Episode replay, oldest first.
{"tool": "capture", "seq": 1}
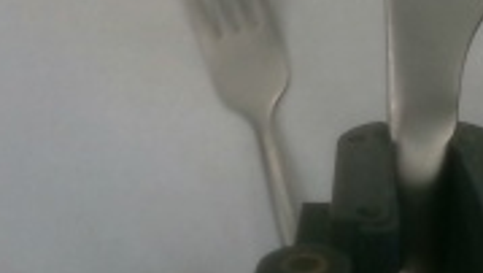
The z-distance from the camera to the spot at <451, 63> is 77 millimeters.
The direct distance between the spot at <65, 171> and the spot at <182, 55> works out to 50 millimeters.
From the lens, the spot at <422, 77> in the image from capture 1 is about 78 millimeters away.
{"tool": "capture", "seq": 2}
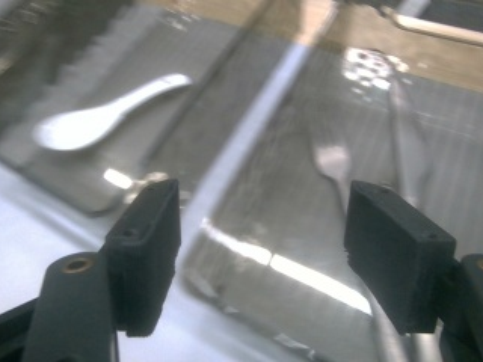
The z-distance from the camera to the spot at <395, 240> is 77 millimeters.
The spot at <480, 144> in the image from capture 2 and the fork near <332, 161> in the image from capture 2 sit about 109 millimeters from each other.
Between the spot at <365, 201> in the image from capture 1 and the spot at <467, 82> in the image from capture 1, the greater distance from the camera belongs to the spot at <467, 82> in the image from capture 1.
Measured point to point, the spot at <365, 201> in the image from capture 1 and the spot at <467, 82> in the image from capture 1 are 111 millimeters apart.
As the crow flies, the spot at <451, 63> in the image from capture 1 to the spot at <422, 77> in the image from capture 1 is 4 millimeters.
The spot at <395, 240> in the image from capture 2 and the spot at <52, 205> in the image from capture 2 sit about 262 millimeters from each other.
